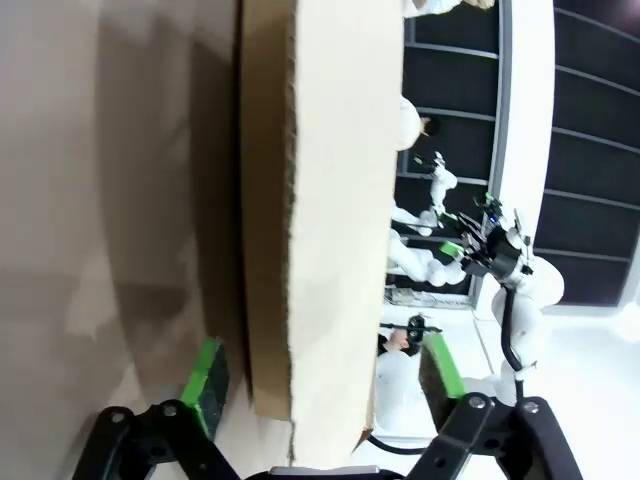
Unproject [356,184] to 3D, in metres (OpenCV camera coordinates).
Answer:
(0.014, -0.023, 0.138)

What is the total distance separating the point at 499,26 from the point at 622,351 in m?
4.589

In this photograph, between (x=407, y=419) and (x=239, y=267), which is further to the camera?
(x=407, y=419)

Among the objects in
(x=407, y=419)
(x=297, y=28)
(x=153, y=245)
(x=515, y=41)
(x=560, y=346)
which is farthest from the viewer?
(x=560, y=346)

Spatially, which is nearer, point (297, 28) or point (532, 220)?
point (297, 28)

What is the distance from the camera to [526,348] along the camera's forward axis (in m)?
0.653

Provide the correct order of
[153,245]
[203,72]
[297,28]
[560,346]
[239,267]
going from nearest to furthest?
[297,28] → [153,245] → [203,72] → [239,267] → [560,346]

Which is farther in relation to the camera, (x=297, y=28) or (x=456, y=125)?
(x=456, y=125)

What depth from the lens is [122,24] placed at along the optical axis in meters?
0.101

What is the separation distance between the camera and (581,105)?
3.499 m

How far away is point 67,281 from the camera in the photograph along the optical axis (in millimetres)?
96

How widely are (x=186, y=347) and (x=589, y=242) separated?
5677 millimetres

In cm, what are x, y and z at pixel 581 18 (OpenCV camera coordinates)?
(332.3, -287.1, 303.5)

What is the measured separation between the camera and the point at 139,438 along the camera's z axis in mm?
87

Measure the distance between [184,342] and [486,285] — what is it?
520.8 cm

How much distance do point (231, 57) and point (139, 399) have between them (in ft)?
0.643

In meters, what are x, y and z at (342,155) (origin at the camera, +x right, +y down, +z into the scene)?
(0.008, -0.030, 0.119)

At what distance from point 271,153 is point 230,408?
0.181 meters

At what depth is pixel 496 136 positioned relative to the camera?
3998mm

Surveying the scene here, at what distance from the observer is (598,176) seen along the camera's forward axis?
382.0cm

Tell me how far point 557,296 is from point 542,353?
0.137m

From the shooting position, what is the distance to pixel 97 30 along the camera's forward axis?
8.9 cm

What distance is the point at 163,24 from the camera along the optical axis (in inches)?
4.92
